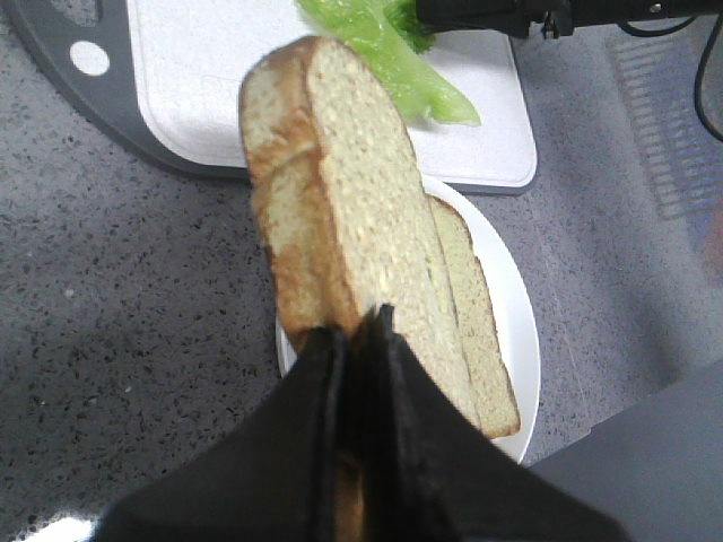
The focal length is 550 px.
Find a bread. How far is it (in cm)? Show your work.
Location: (495, 403)
Opposite edges: (446, 205), (503, 435)
Span in pixels = sqrt((503 - 446)^2 + (435 - 205)^2) = 237 px
Real span: about 13.4 cm
Distance = focal length * real span / span in pixels = 550 * 13.4 / 237 = 31.1 cm
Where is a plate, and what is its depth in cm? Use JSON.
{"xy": [515, 324], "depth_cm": 35.3}
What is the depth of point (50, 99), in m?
0.227
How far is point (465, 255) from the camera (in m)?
0.281
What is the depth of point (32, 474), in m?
0.191
